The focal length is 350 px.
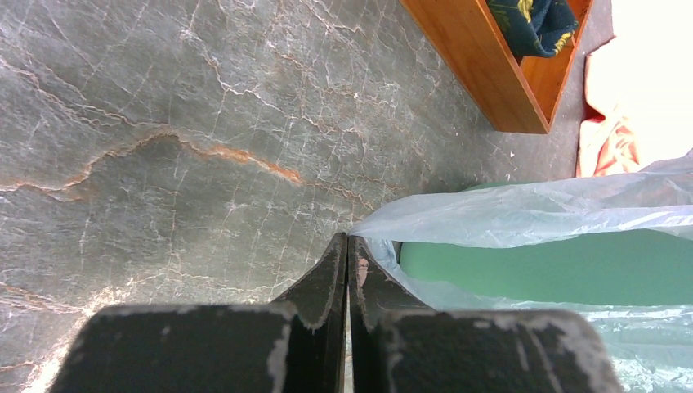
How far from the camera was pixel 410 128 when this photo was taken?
25.7 centimetres

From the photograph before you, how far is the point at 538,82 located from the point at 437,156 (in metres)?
0.138

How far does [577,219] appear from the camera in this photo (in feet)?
0.567

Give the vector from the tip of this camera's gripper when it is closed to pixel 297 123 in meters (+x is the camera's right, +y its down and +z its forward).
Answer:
(-0.028, -0.059, 0.042)

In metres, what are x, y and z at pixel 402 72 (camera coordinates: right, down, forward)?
(0.034, -0.085, 0.240)

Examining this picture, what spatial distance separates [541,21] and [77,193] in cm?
29.0

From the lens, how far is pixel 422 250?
0.771 feet

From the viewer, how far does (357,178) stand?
0.754ft

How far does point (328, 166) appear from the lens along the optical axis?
211 millimetres

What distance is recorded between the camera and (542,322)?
33 millimetres

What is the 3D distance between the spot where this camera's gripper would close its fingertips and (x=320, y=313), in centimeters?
7.7

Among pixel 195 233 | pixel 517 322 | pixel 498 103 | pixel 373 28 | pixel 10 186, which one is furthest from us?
pixel 498 103

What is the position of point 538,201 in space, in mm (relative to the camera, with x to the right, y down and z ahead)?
(95, 2, 180)

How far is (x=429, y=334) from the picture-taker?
32 mm

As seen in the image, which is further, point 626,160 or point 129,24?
point 626,160

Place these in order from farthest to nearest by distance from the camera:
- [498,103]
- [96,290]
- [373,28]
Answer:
1. [498,103]
2. [373,28]
3. [96,290]

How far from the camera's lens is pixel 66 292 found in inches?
5.30

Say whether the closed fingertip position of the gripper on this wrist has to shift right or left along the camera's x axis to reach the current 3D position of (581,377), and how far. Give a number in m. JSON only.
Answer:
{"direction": "right", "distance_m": 0.021}

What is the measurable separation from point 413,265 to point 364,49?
14.2cm

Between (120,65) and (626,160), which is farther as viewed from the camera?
(626,160)

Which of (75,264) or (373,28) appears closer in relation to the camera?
(75,264)

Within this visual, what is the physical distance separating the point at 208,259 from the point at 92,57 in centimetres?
9.5

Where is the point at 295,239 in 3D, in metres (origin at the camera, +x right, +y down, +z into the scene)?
(-0.033, 0.024, 0.204)

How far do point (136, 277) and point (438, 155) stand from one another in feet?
0.734

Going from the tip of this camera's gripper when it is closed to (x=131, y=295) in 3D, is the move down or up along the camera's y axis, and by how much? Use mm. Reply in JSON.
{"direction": "down", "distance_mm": 24}

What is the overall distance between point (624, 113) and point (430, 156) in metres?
0.562

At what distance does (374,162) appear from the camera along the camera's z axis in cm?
23.8
